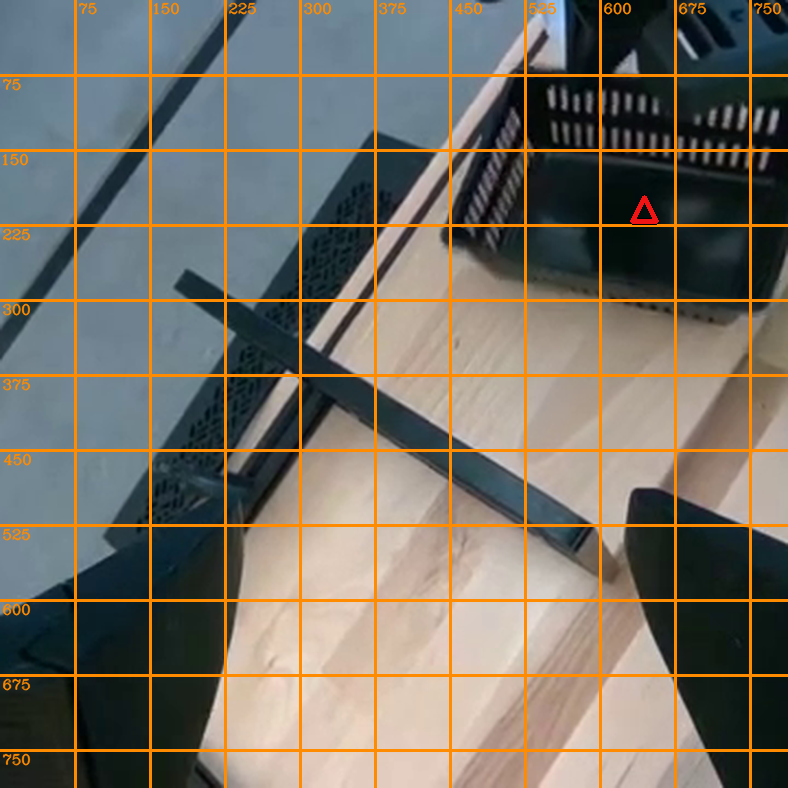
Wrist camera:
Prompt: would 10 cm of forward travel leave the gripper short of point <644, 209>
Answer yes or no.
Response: Yes.

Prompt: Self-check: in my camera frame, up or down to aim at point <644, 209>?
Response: Go up.

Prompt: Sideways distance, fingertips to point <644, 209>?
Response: My estimate is 14.6 cm to the right.

